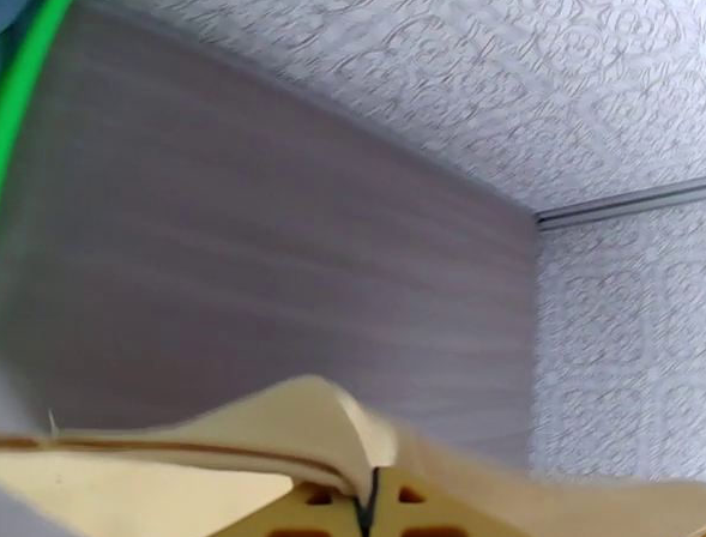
Comparing how far pixel (628, 472) and pixel (569, 306) are from the camera, the farther is pixel (569, 306).
The distance from the camera to pixel (74, 279) comes out to 37.9 centimetres.
Seen from the camera, pixel (661, 282) lies at a depth of 75.1 centimetres.
Pixel (580, 524) sits 18.1 centimetres from the camera.
The photo places pixel (698, 96) at a depth of 46.9 centimetres.
